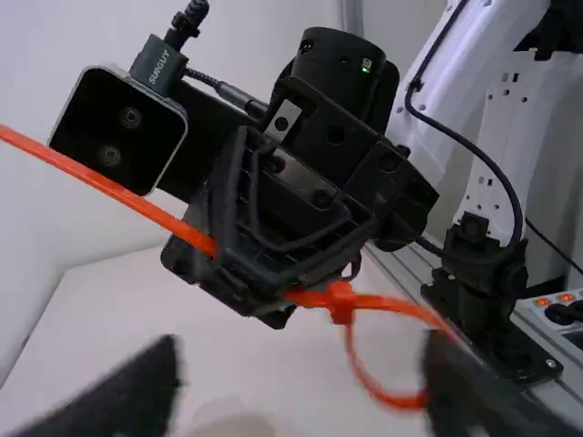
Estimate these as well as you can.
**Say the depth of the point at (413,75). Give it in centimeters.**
28.8 centimeters

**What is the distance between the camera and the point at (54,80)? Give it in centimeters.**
71.2 centimeters

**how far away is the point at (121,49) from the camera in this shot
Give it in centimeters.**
72.1 centimeters

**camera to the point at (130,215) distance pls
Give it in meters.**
0.875 meters

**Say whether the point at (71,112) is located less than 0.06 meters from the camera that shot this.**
No

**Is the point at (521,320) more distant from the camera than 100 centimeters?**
No

